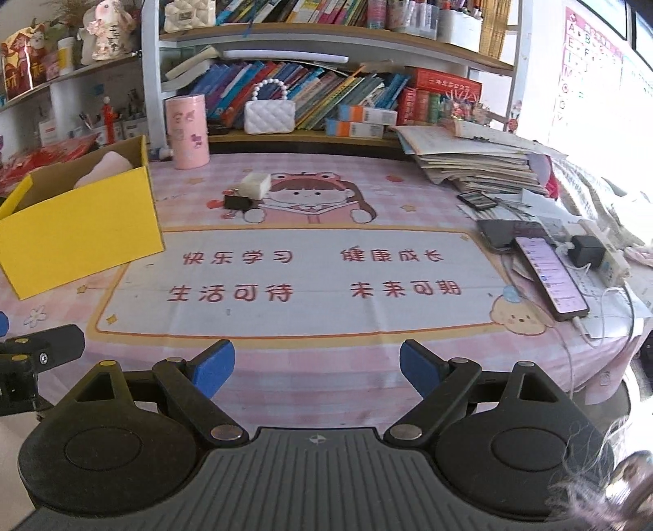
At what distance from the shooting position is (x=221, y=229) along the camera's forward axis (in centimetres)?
40.8

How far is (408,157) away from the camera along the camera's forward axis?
0.730 metres

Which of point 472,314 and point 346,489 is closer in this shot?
point 346,489

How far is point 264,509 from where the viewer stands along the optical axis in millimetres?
37

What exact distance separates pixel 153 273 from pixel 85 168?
276 millimetres

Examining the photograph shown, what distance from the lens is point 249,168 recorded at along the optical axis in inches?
23.84

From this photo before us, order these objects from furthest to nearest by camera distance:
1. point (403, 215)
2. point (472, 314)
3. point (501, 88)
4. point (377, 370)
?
point (501, 88) → point (403, 215) → point (472, 314) → point (377, 370)

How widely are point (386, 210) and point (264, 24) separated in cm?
51.1

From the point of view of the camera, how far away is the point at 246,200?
447mm

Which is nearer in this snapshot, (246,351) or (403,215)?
(246,351)

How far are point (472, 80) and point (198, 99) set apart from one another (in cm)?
73.3

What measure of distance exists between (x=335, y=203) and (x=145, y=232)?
0.295 m

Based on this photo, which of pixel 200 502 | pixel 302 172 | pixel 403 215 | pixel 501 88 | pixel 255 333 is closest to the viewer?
pixel 200 502

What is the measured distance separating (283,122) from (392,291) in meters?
0.545

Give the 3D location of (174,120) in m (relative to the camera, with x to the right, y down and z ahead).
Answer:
(-0.294, -0.315, 0.531)

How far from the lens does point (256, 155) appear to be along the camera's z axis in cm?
67.5

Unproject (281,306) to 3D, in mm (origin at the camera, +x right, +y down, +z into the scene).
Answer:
(-34, 35, 303)

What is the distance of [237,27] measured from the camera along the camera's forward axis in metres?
0.516

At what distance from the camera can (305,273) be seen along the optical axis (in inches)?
13.63

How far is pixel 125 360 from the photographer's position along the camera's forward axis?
233 millimetres

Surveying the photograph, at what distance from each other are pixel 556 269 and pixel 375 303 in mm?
296

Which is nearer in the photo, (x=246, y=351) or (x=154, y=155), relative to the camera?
(x=246, y=351)

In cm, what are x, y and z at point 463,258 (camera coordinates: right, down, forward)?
(20.3, -1.8, 38.6)
